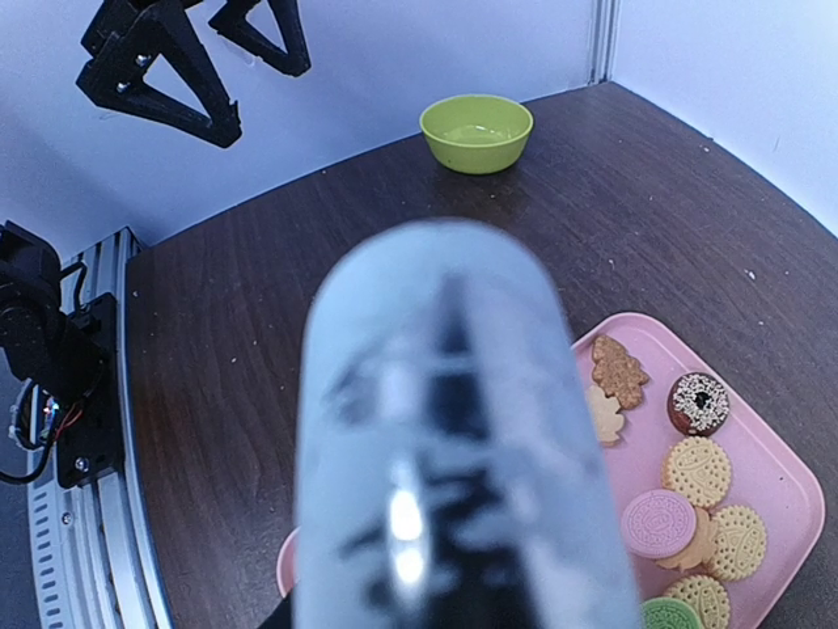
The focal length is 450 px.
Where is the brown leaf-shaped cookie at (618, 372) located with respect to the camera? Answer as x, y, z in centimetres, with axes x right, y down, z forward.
(12.8, 4.1, 27.4)

